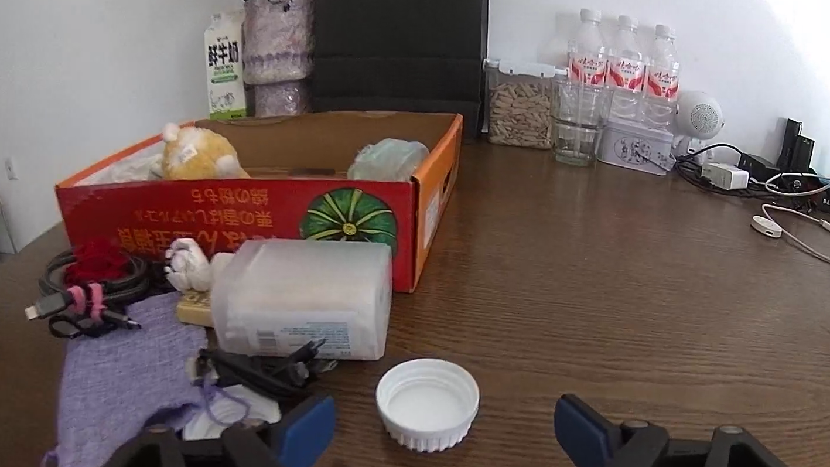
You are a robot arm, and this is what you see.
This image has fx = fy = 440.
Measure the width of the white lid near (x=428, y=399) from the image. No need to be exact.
About 40 millimetres.
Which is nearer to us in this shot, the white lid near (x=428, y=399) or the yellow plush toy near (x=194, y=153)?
The white lid is in front.
